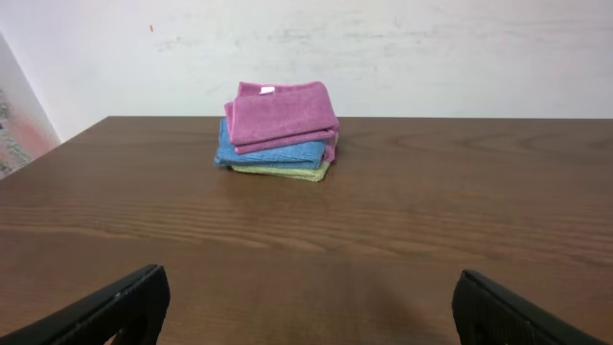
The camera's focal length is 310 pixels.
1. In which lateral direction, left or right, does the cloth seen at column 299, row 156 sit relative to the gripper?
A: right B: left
B
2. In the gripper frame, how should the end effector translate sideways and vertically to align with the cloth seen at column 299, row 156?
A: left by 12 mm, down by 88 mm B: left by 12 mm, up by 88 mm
A
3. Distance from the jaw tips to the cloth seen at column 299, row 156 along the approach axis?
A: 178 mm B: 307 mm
B
